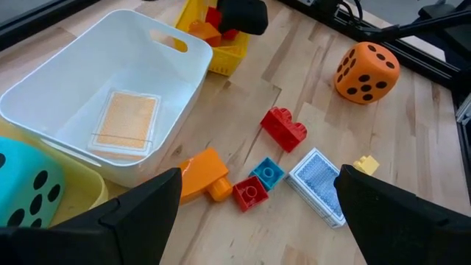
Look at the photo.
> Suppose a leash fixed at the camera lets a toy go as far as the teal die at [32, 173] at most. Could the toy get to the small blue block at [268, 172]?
no
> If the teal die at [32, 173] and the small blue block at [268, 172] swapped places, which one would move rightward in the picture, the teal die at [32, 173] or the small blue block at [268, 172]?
the teal die
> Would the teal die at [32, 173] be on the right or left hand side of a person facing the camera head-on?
right
